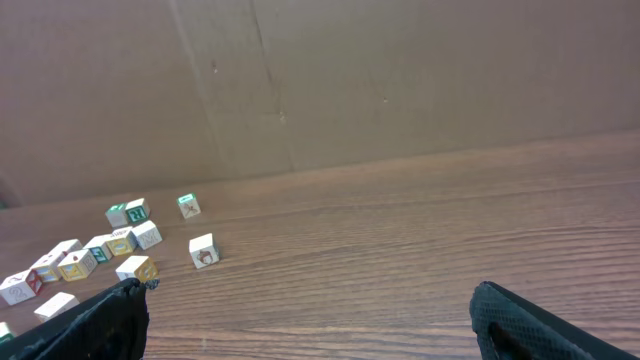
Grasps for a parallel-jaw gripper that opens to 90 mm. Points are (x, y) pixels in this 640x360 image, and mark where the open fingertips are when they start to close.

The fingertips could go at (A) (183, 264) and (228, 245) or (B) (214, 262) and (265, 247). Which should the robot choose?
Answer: A

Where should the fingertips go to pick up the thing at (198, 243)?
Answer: [[194, 267], [218, 244]]

